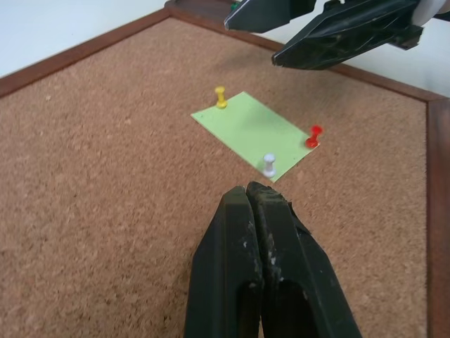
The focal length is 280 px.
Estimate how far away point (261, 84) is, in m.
0.219
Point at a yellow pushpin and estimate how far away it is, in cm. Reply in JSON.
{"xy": [222, 103], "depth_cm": 19.1}
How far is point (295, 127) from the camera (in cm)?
18.7
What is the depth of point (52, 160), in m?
0.147
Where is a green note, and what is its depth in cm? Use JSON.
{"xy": [250, 128], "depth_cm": 18.1}
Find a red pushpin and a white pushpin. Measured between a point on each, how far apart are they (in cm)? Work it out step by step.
Red pushpin: pixel (311, 142), depth ≈ 17.0 cm
White pushpin: pixel (269, 172), depth ≈ 15.5 cm
Offset in the image plane ≈ 3.4 cm
Depth offset = 17.0 - 15.5 = 1.5 cm
Straight-line distance = √(offset in the image plane² + depth offset²) = √(3.4² + 1.5²) = 3.7 cm
